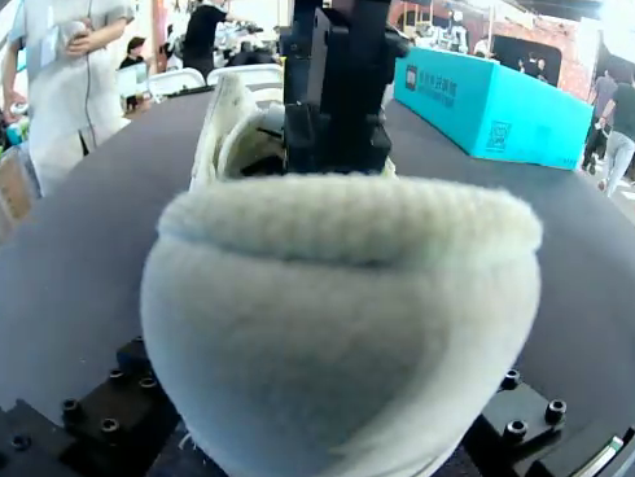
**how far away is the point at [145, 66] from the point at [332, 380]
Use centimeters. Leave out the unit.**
276.0

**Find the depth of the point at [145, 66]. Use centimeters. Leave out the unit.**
172.4

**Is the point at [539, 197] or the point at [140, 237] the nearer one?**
point at [140, 237]

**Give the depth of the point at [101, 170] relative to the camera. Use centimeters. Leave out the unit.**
29.7

